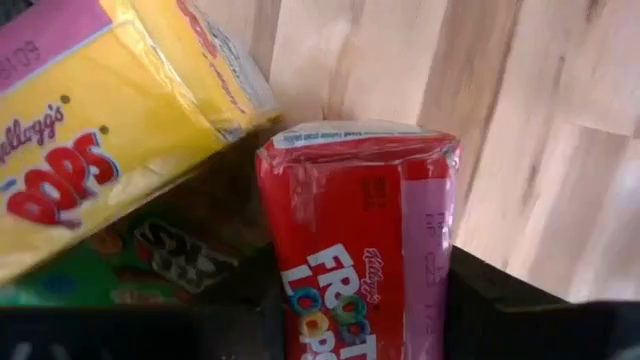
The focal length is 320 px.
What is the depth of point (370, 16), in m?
0.176
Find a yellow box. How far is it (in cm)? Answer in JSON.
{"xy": [101, 131], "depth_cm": 6.3}
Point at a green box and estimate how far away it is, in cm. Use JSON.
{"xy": [91, 275], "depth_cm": 8.9}
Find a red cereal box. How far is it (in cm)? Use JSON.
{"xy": [360, 230], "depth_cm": 6.8}
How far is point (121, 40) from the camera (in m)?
0.061
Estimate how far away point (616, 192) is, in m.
0.203
